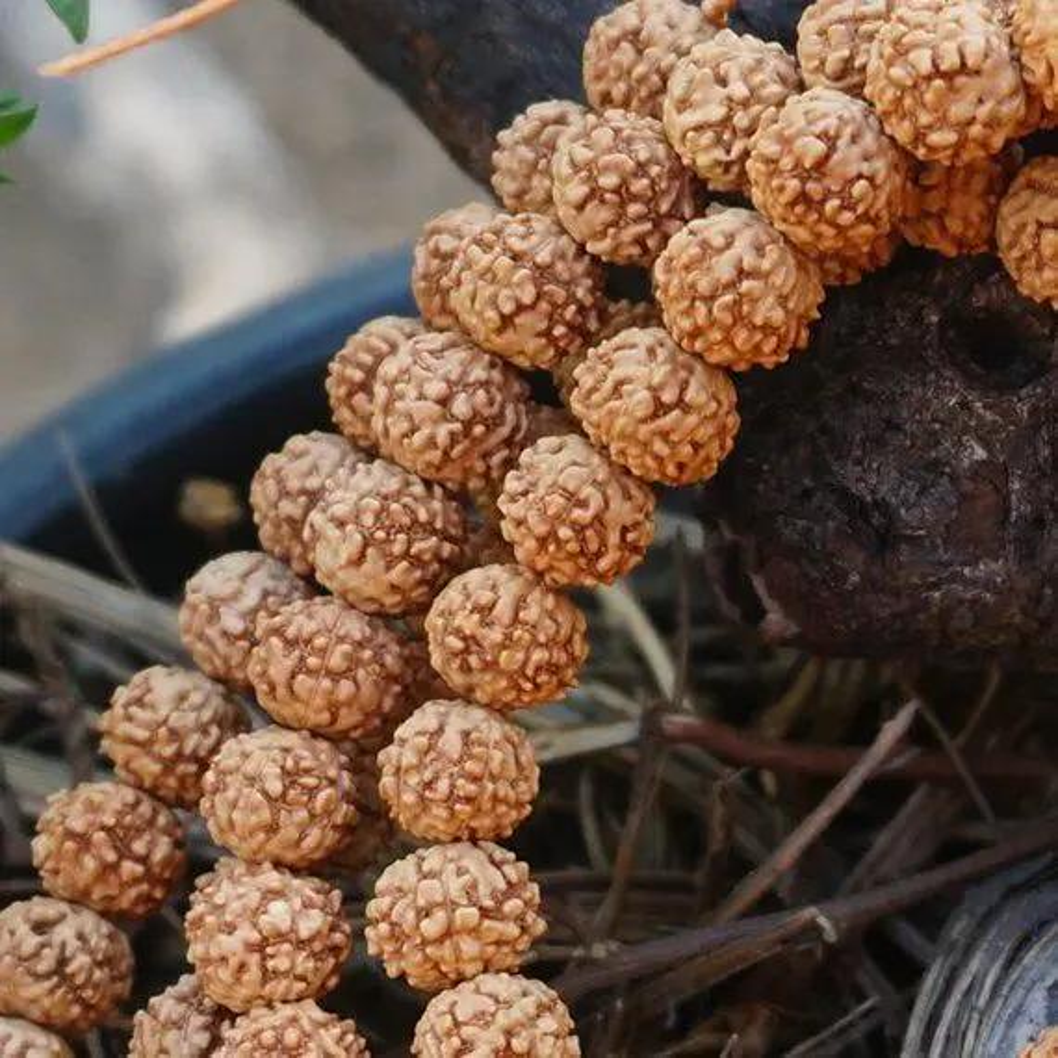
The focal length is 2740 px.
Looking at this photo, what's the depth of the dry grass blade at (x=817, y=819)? approximately 14.1 cm
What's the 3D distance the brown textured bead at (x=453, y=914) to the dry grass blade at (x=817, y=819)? approximately 2.5 cm
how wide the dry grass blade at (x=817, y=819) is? approximately 0.1 cm
